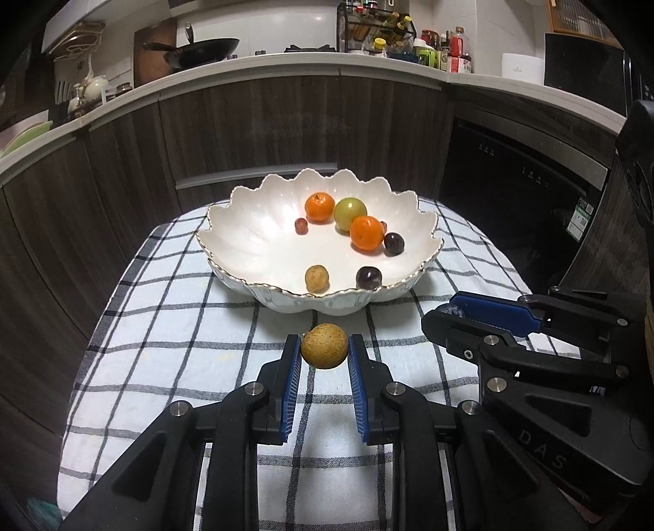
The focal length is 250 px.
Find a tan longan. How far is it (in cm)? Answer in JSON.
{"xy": [324, 345], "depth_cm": 11.1}
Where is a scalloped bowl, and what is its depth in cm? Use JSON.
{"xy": [245, 281], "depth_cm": 20.3}
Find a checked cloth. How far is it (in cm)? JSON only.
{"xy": [163, 347], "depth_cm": 21.4}
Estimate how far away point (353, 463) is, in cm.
14.6
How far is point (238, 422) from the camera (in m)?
0.06
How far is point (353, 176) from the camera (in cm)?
38.2
